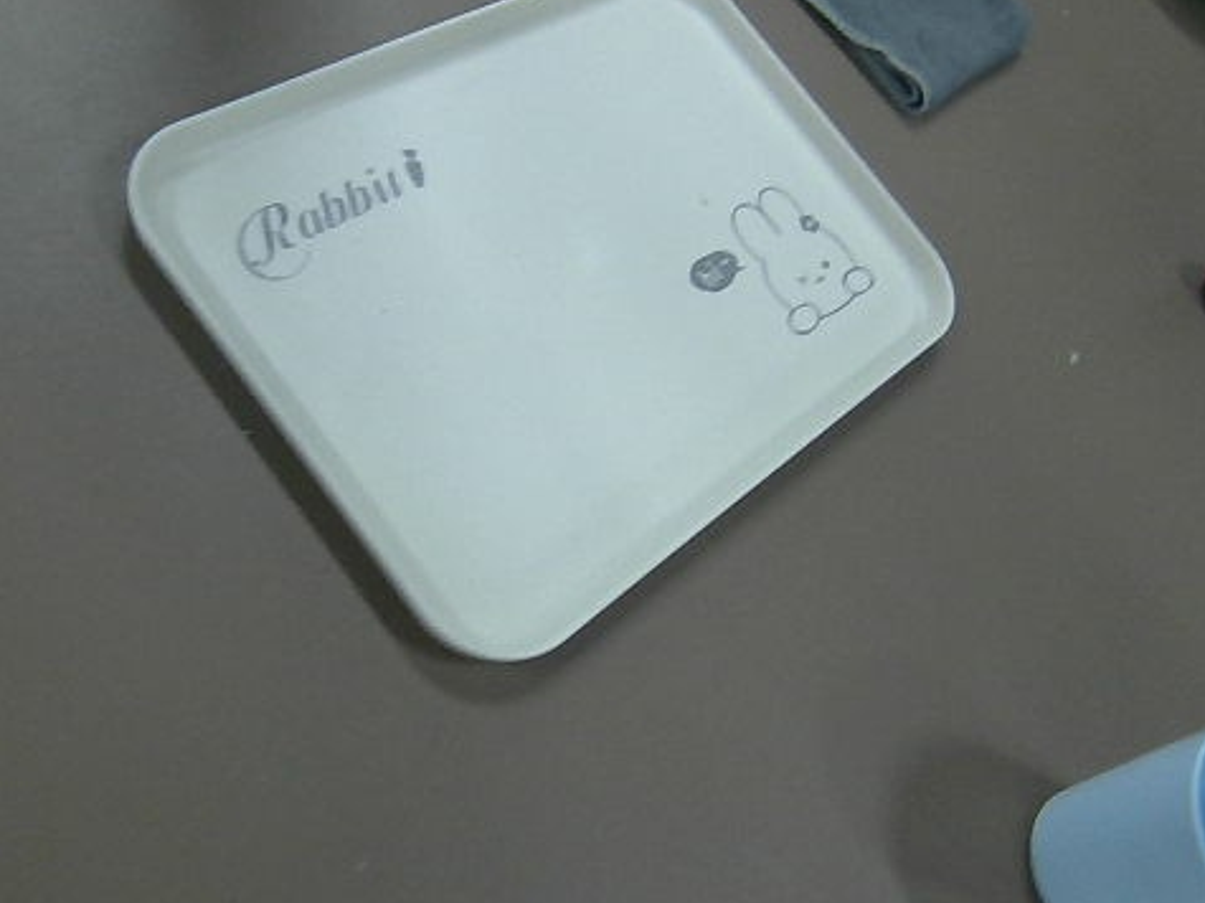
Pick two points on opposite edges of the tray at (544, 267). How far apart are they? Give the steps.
Real size ≈ 22.2 cm
Opposite edges: (368, 52), (732, 502)
Apparent size = √((732 − 368)² + (502 − 52)²) = 579 px
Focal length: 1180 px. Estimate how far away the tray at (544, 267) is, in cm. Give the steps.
Depth = focal length × real size / apparent size = 1180 × 22.2 / 579 = 45.2 cm
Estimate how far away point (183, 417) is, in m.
0.378
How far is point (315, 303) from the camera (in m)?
0.412
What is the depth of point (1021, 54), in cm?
64.8
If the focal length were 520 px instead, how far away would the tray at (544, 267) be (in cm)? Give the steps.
Depth = focal length × real size / apparent size = 520 × 22.2 / 579 = 19.9 cm
